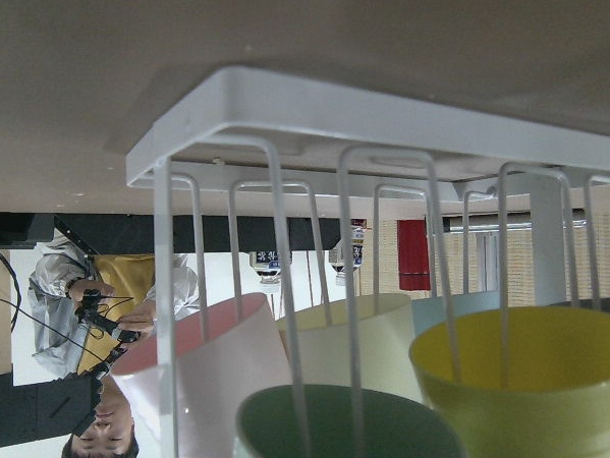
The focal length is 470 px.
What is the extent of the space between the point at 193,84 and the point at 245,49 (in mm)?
27

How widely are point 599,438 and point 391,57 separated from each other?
0.117 m

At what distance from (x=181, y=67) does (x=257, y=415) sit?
11.5 centimetres

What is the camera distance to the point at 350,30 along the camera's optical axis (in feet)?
0.312

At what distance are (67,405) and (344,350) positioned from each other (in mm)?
1034

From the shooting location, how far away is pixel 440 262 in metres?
0.179

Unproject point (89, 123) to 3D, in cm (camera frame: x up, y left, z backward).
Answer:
(3.6, 7.3, -16.0)

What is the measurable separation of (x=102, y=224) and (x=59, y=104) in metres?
0.422

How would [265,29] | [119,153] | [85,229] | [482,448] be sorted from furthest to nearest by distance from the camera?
[85,229] > [119,153] > [482,448] > [265,29]

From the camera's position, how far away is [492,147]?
15.8 cm

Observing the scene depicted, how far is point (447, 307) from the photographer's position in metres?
0.177

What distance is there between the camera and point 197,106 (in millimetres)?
126

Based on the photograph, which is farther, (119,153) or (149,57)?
(119,153)

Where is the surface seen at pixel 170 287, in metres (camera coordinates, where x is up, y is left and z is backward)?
(-0.020, 0.045, -0.159)

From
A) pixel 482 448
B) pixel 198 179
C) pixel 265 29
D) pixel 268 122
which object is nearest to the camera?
pixel 265 29

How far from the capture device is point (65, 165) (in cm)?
23.6

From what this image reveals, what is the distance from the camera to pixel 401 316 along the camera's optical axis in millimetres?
230

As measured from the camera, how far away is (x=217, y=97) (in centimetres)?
11.4

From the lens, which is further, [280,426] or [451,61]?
[280,426]

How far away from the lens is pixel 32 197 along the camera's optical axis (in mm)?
366

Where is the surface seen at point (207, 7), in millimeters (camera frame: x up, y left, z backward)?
(40, 17, -85)

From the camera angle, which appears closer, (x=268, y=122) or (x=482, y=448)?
(x=268, y=122)

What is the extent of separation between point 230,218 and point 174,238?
37.3 cm
